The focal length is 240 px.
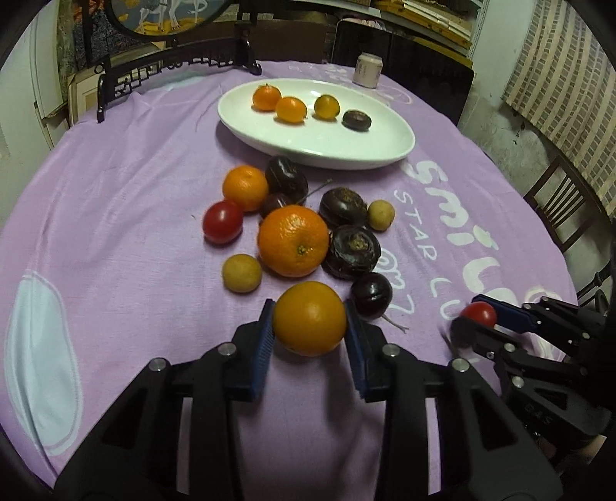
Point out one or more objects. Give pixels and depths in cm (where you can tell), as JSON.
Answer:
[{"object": "purple cloth", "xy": [116, 200], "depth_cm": 16.9}, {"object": "wooden chair", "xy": [566, 200]}, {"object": "orange", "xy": [310, 318], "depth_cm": 9.9}, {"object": "dark fruit", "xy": [357, 120], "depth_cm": 28.3}, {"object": "can", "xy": [369, 70], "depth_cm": 45.0}, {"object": "white oval plate", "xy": [370, 154]}]

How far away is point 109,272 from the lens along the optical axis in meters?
0.130

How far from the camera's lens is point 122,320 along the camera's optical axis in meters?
0.115

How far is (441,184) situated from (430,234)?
103 millimetres

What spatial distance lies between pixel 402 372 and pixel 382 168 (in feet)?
0.787

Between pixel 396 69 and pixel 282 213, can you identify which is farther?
pixel 396 69

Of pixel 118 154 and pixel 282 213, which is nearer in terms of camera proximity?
pixel 282 213

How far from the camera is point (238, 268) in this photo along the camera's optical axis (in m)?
0.135

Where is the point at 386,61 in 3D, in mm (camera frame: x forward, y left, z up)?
(1771, -796, 1856)

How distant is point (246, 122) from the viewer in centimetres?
26.1

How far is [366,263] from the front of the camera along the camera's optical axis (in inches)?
6.09

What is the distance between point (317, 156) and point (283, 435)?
0.667 ft

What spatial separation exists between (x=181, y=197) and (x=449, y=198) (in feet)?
0.960

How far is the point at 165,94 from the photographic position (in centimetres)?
34.7

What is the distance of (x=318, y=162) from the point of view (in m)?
0.202

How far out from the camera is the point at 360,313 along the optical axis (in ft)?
0.448

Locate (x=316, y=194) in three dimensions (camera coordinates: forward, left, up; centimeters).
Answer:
(21.2, -0.8, 4.6)

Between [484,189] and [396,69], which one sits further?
[396,69]
